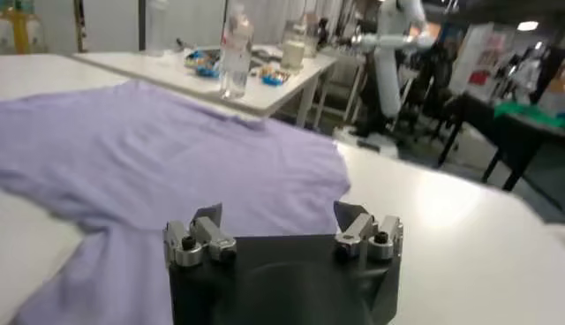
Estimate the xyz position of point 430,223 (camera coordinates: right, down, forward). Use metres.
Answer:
(0.171, 0.069, 0.345)

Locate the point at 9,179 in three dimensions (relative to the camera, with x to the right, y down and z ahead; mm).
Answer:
(-284, 14, 298)

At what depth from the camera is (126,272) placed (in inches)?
9.05

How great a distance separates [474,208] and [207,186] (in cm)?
34.7

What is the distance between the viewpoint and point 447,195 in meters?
0.403

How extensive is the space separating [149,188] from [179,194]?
0.033 m

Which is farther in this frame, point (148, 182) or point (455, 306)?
point (148, 182)

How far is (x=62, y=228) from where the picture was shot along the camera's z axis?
0.257 metres

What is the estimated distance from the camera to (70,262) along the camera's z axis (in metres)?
0.230

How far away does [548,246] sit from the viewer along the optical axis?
34.5cm

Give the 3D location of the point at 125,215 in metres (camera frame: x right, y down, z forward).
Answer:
(-0.153, 0.048, 0.278)

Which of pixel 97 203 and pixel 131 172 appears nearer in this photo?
pixel 97 203

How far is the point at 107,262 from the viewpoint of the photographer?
23.3 cm

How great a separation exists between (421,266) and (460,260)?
0.050 meters

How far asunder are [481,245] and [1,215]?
480 mm

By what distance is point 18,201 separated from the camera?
27.5 cm

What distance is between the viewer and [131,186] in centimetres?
31.5

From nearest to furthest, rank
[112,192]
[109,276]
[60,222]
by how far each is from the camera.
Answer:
[109,276] → [60,222] → [112,192]

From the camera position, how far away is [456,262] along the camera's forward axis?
0.296 metres

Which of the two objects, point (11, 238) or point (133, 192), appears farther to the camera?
point (133, 192)

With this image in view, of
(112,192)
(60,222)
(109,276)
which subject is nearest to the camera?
(109,276)

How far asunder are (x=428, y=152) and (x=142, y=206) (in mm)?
2582
